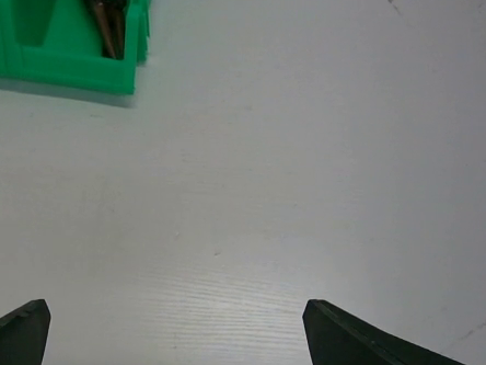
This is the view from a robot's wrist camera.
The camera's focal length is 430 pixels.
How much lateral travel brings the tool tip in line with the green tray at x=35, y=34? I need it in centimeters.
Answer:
Should be 13.3 centimeters left.
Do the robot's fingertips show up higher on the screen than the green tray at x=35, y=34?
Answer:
No.
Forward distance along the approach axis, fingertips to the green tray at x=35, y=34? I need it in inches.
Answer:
Approximately 13.3 inches.
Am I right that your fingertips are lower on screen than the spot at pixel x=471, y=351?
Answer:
No.
